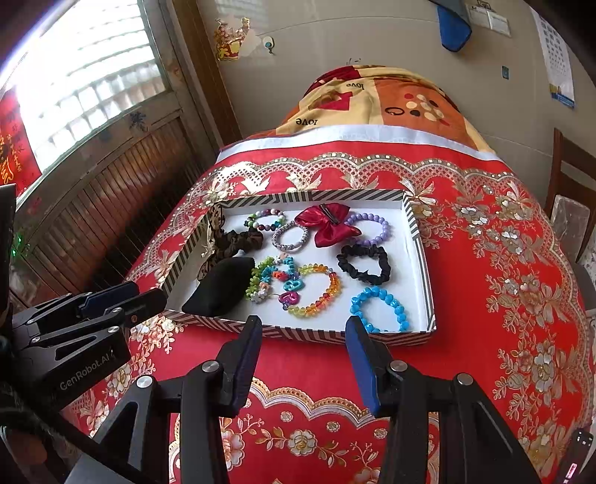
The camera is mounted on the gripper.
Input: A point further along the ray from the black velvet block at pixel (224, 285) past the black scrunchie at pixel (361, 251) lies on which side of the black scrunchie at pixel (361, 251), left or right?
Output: right
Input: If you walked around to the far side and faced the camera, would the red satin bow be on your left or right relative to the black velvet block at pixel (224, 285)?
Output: left
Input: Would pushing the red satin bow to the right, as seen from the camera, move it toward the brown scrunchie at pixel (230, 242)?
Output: no
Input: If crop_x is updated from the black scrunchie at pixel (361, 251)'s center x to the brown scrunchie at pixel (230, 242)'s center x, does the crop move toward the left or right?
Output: left
